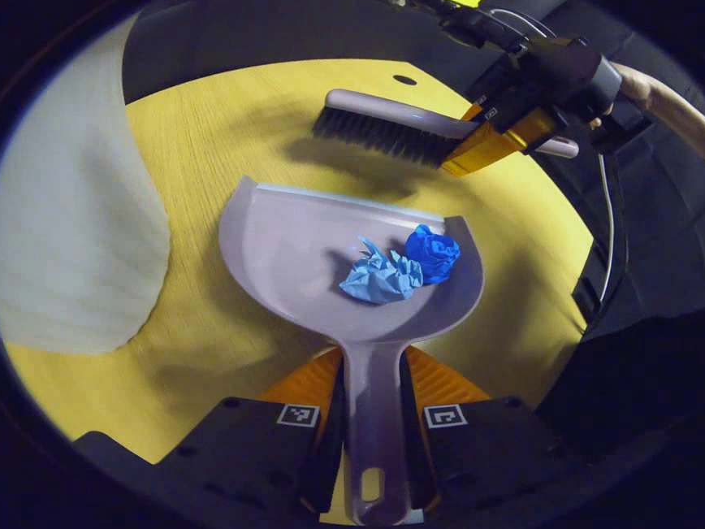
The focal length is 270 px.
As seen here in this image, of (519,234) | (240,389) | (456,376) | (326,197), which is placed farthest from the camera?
(519,234)

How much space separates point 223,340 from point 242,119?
0.31 meters

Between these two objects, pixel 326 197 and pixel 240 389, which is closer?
pixel 240 389

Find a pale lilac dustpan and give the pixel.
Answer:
[307,245]

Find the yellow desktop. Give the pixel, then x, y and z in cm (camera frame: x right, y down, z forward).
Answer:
(218, 123), at (-18.6, -21.2, 26.8)

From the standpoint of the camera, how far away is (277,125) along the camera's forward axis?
0.946ft

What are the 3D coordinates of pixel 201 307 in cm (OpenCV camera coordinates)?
(-12.5, 4.0, 18.6)

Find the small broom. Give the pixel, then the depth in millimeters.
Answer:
[381, 127], 214 millimeters

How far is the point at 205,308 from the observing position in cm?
18.7

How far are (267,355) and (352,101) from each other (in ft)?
0.81

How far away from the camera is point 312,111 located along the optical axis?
31.6cm

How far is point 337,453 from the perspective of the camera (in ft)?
0.22

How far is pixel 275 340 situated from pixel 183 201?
180 millimetres

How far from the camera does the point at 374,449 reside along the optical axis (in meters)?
0.09

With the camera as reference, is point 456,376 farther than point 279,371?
No

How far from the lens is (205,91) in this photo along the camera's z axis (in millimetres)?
290

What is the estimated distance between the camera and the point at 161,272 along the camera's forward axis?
0.17 m

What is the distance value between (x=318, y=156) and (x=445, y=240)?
0.19m

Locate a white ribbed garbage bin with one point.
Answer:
(71, 221)

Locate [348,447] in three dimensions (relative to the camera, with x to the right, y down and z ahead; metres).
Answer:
(-0.004, 0.090, 0.087)

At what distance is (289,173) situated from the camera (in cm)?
26.2
